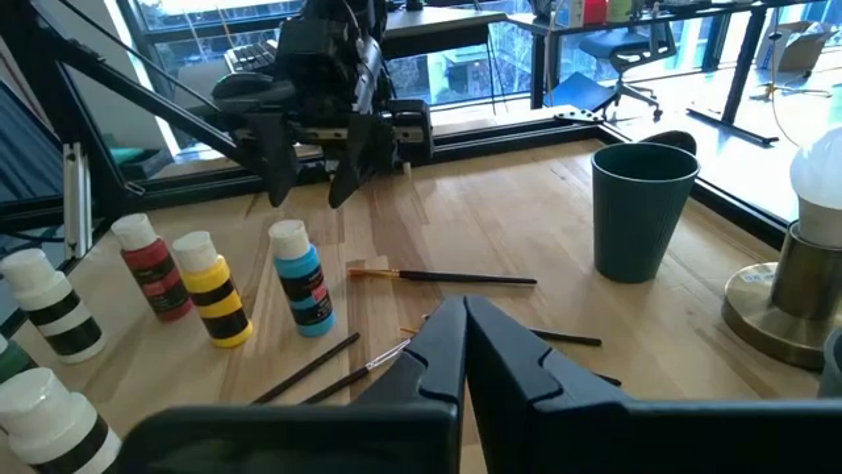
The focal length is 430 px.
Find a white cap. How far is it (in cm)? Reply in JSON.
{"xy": [287, 232], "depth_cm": 31.6}
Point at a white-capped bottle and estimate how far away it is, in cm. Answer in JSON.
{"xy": [45, 295], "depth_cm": 32.5}
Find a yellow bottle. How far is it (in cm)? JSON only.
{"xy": [205, 271], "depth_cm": 32.2}
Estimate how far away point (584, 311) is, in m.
0.357
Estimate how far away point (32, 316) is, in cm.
32.9
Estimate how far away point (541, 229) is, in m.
0.469
